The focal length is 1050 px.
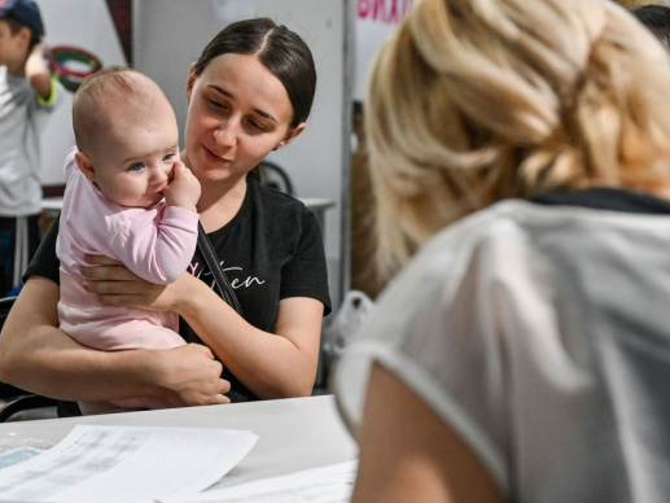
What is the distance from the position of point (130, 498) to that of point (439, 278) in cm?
65

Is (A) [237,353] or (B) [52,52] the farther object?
(B) [52,52]

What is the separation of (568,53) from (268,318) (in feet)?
3.99

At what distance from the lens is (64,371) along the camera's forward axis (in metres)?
1.65

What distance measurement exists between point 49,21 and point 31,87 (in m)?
0.42

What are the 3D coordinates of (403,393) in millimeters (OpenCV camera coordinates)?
(43, 88, 650)

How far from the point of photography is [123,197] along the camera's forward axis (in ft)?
5.47

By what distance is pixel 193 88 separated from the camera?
1841mm

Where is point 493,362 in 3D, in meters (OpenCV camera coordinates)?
(0.09, 0.07, 0.63)

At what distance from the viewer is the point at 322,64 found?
185 inches

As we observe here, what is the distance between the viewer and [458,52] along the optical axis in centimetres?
70

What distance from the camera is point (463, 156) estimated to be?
0.70m

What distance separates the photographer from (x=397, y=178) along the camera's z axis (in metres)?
0.74

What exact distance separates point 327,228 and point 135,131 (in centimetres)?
327

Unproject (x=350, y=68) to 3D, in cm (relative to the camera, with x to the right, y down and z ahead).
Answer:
(7, -83, 472)

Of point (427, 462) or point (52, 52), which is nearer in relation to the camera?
point (427, 462)

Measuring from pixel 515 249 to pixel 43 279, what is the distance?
52.0 inches

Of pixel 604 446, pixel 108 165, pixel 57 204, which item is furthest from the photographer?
pixel 57 204

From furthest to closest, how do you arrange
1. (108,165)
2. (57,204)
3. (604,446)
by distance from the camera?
(57,204)
(108,165)
(604,446)

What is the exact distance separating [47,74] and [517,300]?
165 inches

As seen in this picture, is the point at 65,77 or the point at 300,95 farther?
the point at 65,77

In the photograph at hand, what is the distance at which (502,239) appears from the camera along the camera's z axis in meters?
0.64

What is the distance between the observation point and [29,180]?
4607 mm
